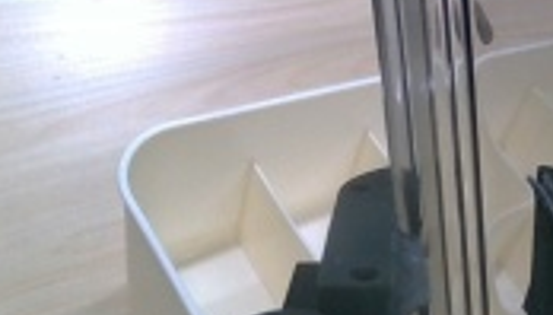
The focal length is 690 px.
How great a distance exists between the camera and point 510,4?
0.420ft

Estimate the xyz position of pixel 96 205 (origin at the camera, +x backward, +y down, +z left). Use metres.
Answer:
(-0.313, 0.021, 0.075)

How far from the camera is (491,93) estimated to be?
12.4 cm

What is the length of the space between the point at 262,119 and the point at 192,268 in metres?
0.074

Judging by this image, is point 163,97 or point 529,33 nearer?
point 529,33

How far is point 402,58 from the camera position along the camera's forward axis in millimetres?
83

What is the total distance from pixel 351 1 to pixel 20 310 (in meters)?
0.287

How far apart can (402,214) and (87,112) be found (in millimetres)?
283

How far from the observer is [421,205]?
0.276ft

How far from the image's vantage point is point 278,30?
16.71 inches

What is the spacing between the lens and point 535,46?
138 millimetres

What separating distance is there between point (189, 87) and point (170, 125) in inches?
5.27

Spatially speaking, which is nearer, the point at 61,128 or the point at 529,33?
the point at 529,33

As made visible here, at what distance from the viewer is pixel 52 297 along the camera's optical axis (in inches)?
11.03

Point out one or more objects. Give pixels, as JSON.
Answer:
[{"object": "cream tray", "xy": [160, 230]}]

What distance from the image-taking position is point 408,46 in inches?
3.23

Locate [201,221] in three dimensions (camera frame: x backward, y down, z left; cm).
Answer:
(-29.0, 2.6, 2.9)

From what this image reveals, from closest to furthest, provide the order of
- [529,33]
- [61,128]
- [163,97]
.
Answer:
[529,33] < [61,128] < [163,97]
